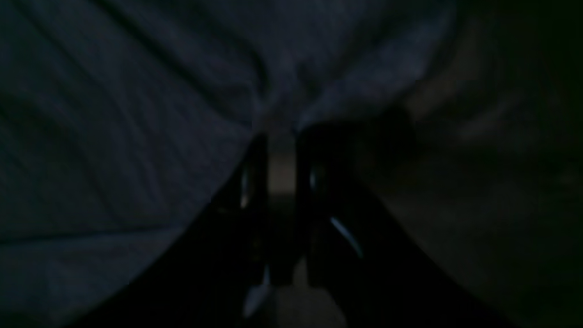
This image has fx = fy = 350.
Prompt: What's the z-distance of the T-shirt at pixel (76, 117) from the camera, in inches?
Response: 7.3

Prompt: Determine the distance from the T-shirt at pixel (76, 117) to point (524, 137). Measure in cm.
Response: 20.4

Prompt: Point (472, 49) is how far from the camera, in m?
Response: 0.117

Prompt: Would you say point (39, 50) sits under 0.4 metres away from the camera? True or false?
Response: true

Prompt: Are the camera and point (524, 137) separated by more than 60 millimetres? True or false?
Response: true

